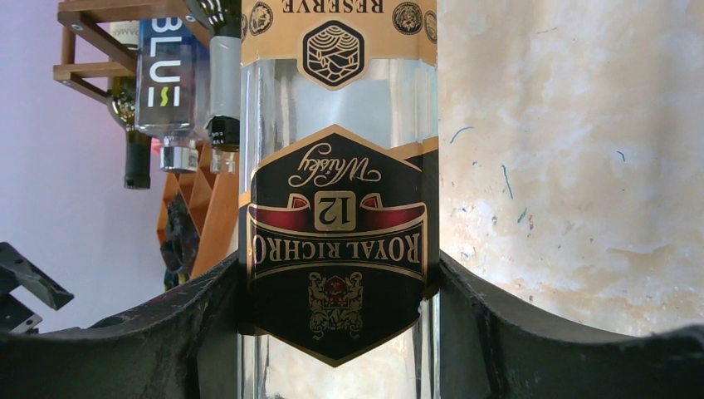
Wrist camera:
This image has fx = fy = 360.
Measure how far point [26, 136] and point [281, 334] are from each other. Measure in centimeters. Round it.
82 cm.
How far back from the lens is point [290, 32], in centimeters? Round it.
10 cm.
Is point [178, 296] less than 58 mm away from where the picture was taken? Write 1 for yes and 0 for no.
0
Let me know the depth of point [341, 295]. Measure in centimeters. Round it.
10 cm.
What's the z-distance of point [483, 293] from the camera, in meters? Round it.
0.09 m.
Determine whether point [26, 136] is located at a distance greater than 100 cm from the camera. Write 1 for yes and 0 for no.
0
